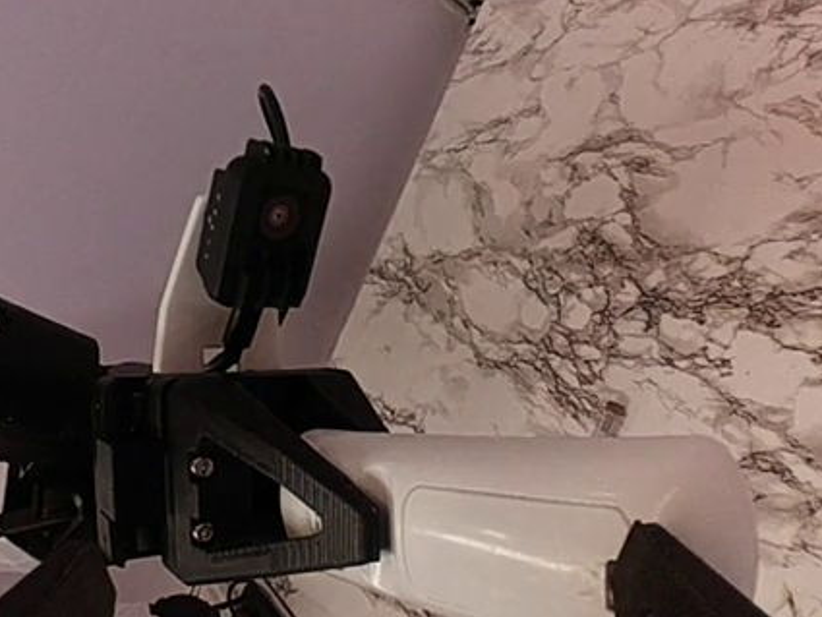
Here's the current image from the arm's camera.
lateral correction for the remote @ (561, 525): right
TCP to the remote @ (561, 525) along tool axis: 1.4 cm
